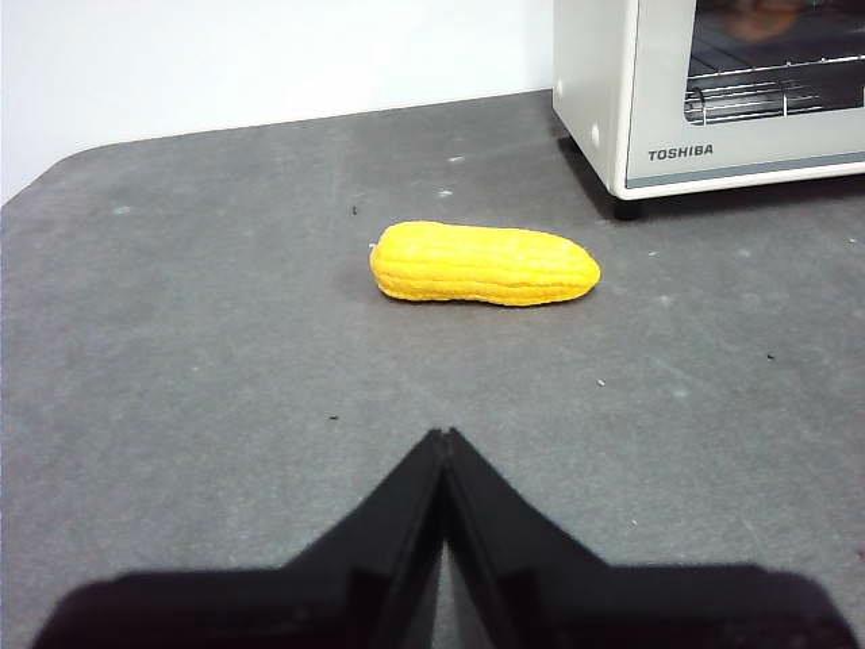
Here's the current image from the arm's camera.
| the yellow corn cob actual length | 13.5 centimetres |
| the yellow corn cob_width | 4.3 centimetres |
